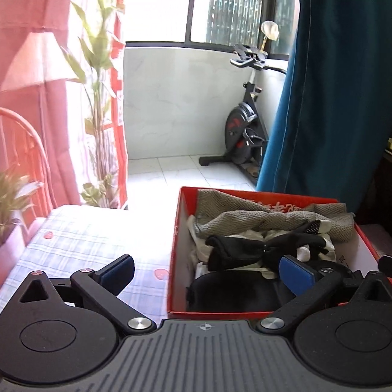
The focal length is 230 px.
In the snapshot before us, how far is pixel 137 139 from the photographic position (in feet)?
6.30

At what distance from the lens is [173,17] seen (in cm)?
149.5

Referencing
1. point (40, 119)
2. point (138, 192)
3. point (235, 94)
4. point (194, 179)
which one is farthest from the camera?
point (235, 94)

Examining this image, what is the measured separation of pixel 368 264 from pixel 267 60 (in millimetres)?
1776

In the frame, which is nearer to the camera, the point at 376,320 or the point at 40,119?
the point at 376,320

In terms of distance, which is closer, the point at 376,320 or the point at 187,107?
the point at 376,320

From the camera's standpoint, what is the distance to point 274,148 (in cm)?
48.2

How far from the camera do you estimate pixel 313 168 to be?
466 millimetres

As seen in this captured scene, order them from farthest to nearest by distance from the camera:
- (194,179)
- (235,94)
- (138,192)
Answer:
(235,94) → (194,179) → (138,192)

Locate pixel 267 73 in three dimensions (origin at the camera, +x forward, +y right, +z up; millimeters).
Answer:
(1464, 532, 934)

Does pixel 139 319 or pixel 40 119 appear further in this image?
pixel 40 119

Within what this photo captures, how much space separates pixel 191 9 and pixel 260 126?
124.8 centimetres

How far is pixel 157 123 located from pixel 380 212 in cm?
176.7

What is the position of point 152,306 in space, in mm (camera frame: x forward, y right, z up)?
(318, -70, -171)

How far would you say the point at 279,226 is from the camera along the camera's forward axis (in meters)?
0.34

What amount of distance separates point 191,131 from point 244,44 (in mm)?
1057

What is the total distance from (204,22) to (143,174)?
4.926 ft

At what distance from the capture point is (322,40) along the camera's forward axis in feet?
1.02

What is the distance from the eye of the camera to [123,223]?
1.582 feet

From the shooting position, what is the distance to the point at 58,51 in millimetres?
381

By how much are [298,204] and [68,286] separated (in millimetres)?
388

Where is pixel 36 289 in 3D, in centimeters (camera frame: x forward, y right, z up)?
(7.4, -7.1, -4.0)

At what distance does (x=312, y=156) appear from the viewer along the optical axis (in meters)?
0.45
